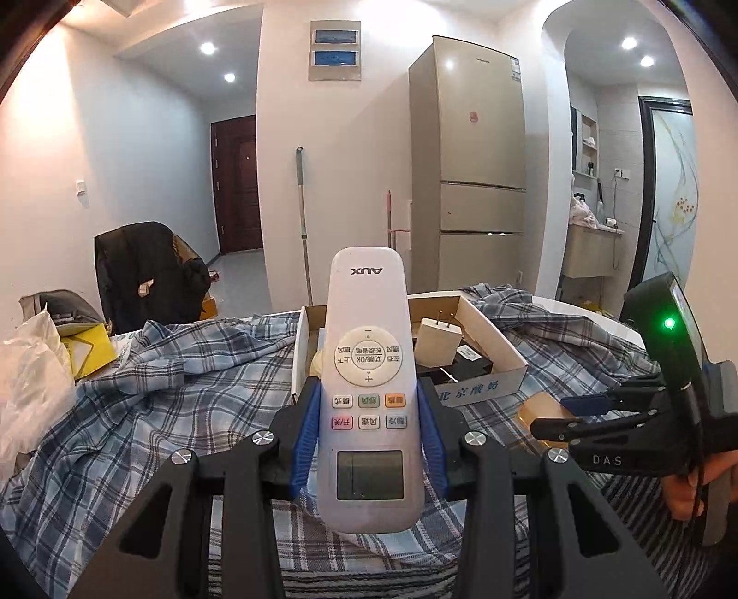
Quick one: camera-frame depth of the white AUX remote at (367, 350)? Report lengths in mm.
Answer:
122
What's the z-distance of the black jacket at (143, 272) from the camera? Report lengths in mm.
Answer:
1078
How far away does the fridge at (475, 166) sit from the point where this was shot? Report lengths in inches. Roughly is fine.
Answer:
47
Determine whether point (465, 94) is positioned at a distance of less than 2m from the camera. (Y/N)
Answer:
Y.
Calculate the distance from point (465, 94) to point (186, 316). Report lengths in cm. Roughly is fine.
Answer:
182
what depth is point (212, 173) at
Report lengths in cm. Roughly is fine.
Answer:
351
